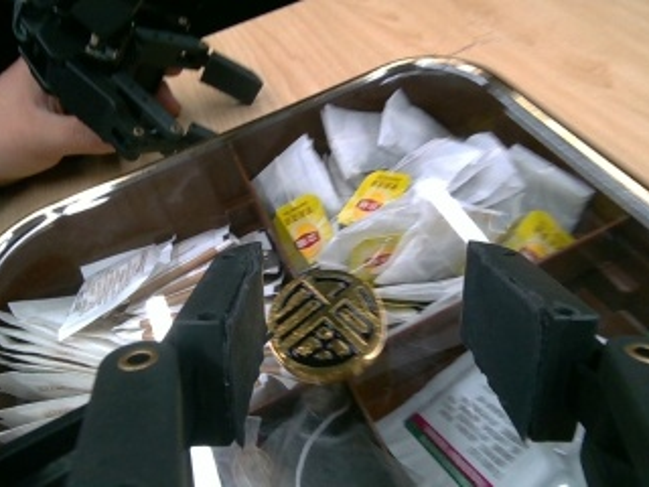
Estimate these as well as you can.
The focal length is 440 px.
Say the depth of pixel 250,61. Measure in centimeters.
Close to 37.0 cm.
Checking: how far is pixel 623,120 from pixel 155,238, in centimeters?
Around 28.0 cm, point to point.
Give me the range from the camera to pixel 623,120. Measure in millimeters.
263 mm from the camera.
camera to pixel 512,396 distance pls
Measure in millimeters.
Roughly 81 mm.
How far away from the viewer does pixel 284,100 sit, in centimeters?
It's roughly 33.0 cm from the lens.
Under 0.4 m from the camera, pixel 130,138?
Yep
